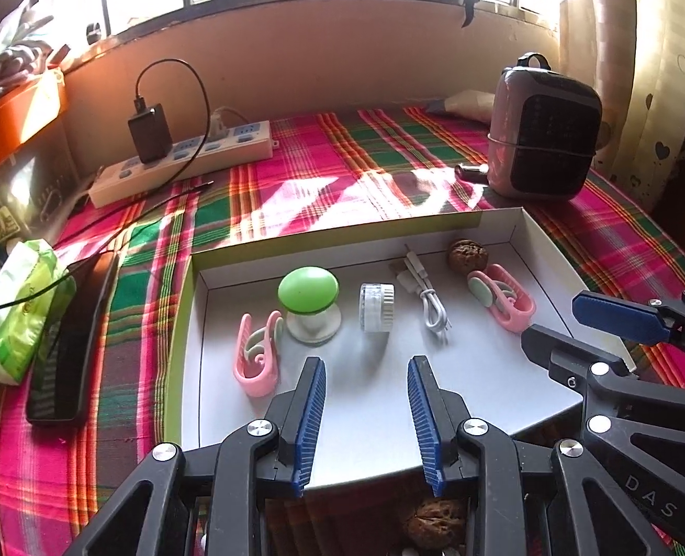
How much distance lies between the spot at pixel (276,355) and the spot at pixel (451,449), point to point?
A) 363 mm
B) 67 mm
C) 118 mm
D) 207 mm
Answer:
C
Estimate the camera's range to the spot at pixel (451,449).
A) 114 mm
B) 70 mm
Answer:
B
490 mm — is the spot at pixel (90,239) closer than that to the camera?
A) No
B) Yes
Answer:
B
